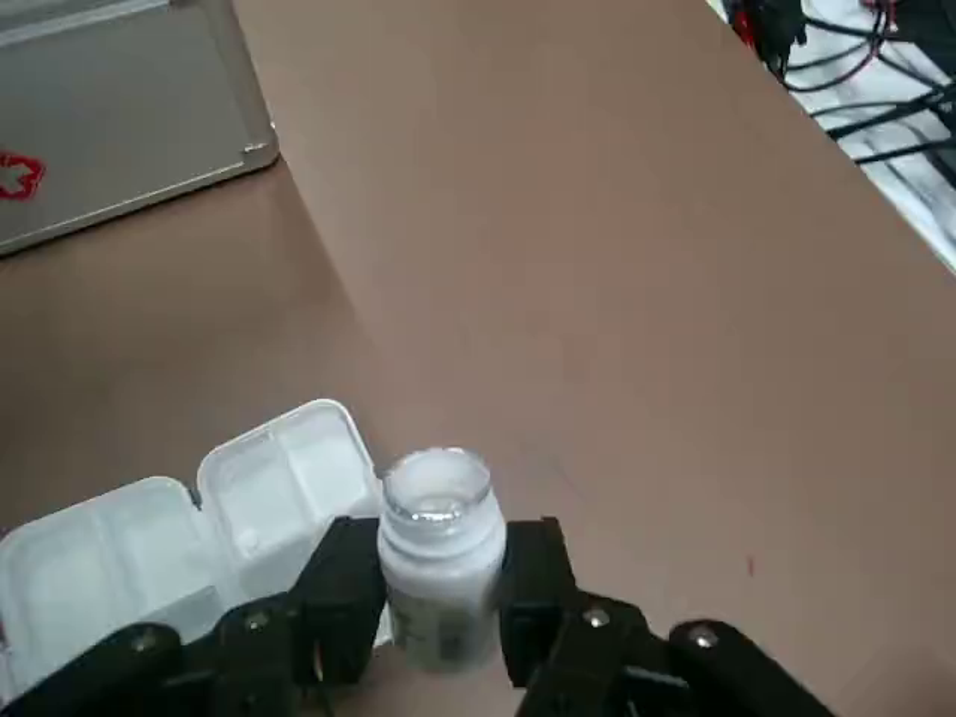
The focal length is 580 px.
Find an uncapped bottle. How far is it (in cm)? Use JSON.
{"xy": [436, 545], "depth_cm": 11.5}
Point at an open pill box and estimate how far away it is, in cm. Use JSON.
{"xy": [224, 516], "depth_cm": 25.7}
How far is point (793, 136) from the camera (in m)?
0.392
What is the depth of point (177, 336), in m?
0.299
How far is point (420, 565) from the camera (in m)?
0.116
